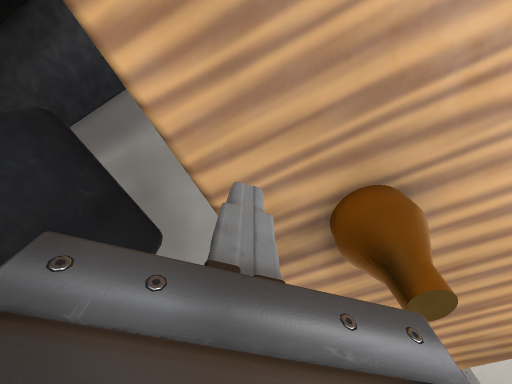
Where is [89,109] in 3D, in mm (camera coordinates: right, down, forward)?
(-727, -360, 1024)

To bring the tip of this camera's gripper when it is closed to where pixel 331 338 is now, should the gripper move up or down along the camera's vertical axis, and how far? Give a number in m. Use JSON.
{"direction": "down", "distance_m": 0.032}

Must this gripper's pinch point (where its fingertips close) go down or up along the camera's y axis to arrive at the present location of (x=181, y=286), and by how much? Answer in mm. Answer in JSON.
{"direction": "down", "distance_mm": 19}

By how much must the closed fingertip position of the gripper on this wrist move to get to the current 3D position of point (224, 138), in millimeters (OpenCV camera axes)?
(-23, -55, 75)

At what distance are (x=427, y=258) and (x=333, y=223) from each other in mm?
88

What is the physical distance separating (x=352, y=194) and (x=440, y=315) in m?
0.121

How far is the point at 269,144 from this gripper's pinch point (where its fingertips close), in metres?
0.094

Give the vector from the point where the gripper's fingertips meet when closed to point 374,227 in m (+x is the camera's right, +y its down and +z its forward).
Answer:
(0.114, 0.028, 0.059)

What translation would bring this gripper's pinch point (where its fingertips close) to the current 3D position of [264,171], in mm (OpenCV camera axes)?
(16, -25, 90)

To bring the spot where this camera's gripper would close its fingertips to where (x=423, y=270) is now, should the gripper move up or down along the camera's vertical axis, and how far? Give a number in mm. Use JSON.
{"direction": "down", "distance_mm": 56}

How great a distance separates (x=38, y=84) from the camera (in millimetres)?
980

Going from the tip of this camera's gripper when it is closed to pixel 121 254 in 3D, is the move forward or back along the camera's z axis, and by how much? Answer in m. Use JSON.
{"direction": "back", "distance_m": 0.094}

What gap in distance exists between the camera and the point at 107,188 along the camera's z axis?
1.890 ft

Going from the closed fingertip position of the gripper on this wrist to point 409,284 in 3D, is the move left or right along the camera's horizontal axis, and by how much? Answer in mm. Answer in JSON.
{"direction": "right", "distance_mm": 121}

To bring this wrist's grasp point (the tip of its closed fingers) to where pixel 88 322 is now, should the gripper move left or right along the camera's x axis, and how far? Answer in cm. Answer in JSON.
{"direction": "left", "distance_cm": 2.4}

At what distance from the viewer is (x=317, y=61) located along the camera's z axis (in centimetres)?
19.5

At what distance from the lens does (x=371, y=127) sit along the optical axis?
22.0 cm

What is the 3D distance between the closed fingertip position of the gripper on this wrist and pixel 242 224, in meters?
0.045

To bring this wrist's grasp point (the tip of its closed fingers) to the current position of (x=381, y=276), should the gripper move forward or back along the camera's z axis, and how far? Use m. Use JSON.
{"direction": "forward", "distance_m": 0.049}

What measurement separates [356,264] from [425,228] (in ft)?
0.228
